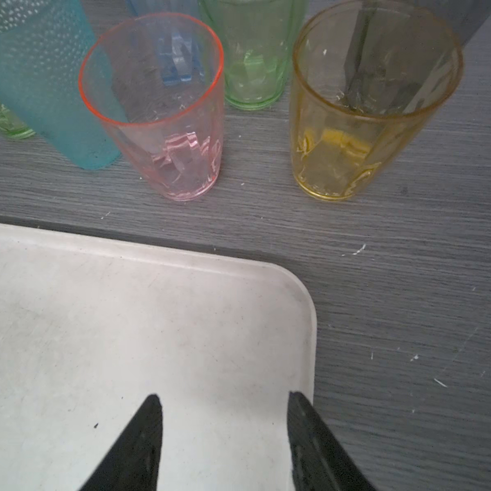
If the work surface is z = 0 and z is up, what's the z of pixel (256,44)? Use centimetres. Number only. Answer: 6.3
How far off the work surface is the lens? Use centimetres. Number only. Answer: 19.5
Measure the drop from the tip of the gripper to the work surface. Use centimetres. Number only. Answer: 8.8
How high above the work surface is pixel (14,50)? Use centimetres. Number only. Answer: 10.7
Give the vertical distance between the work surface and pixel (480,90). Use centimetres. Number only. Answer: 0.0
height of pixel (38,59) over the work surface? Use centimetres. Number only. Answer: 9.8
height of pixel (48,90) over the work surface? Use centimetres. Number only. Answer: 8.1
